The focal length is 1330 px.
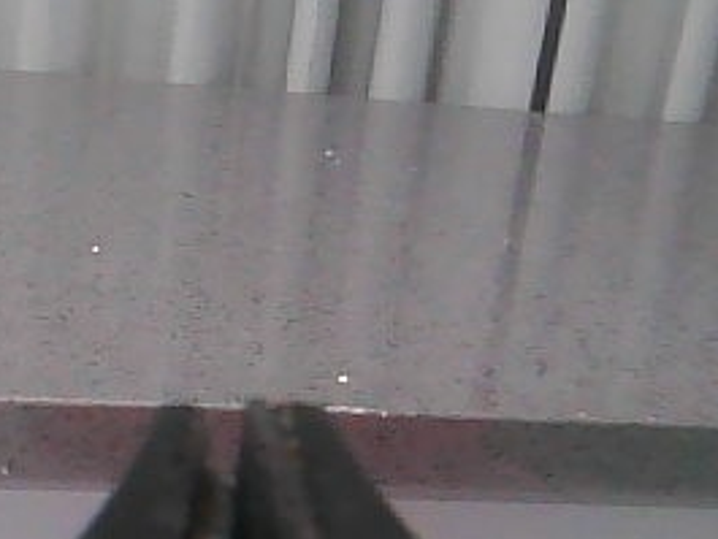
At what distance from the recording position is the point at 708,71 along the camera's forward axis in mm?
1293

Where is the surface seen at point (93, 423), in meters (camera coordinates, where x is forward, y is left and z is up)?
(0.575, 0.115, -0.067)

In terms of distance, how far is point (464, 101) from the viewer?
124.8cm

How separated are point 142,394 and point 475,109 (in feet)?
2.332

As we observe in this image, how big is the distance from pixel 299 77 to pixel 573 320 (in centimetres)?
52.0

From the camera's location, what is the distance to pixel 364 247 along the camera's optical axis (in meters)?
0.816

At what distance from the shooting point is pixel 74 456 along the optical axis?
1.901 ft

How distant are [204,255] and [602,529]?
263 millimetres

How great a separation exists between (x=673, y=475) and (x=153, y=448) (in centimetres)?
56.7

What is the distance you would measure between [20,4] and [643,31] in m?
0.581

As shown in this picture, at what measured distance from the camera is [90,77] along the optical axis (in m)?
1.158

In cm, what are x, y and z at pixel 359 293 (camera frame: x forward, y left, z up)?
(74.0, 0.0, -1.3)

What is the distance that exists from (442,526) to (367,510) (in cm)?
55.4

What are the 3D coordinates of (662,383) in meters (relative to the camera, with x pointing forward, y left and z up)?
(0.682, -0.150, -0.056)

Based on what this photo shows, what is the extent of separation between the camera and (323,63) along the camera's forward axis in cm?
120.2

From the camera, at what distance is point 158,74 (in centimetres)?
117.2

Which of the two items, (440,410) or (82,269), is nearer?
(440,410)

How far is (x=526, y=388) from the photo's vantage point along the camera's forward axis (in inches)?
25.63

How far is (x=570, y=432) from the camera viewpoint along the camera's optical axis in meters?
0.629
